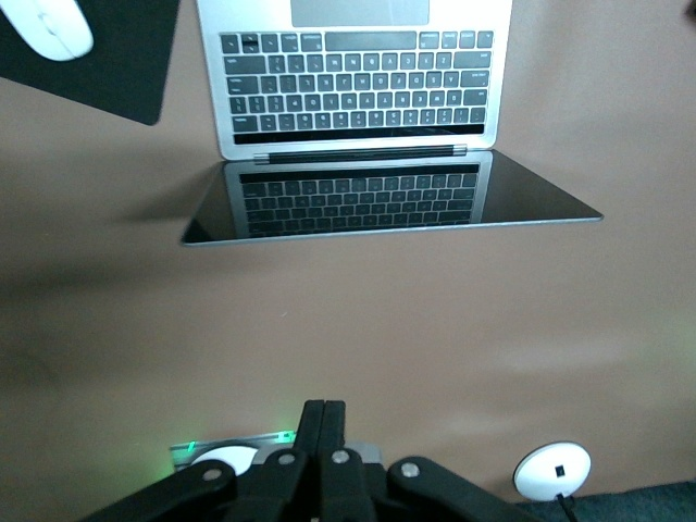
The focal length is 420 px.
Determine the distance from point <388, 463> to point <442, 38>.
Options: 62.4cm | 42.6cm
-> 62.4cm
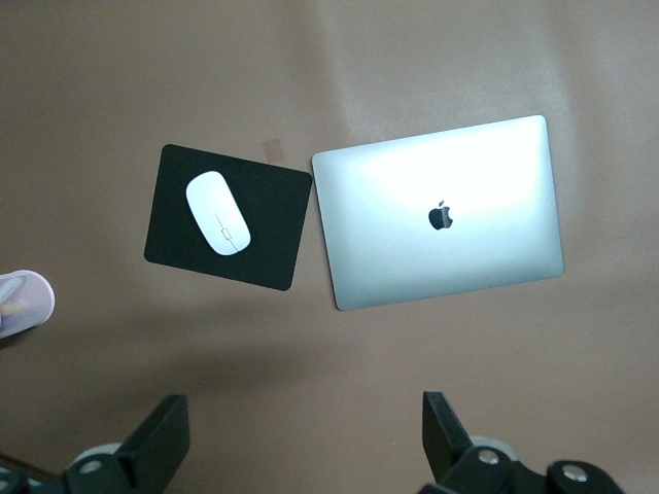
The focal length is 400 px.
Determine the distance from point <630, 191> to point <409, 114>.
Options: 56.1cm | 30.5cm | 190.1cm | 103.3cm
-> 30.5cm
